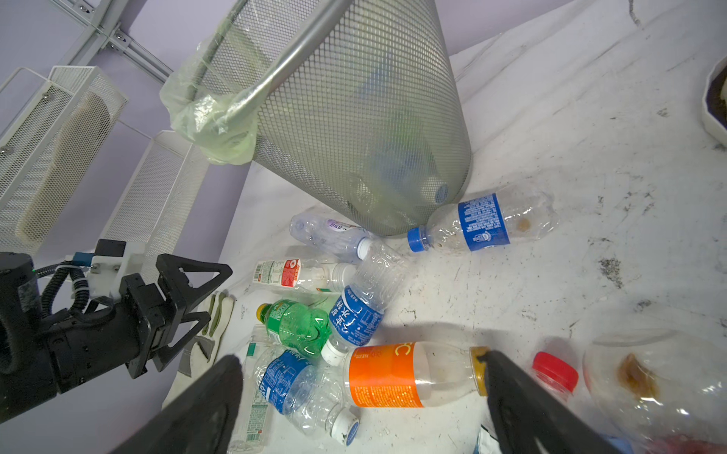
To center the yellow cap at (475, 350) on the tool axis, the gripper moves 4.7in right and 5.4in down.
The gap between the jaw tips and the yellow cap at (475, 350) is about 8.3in.
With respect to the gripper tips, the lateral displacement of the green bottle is 3.4in left.
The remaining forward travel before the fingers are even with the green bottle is 8.1in.
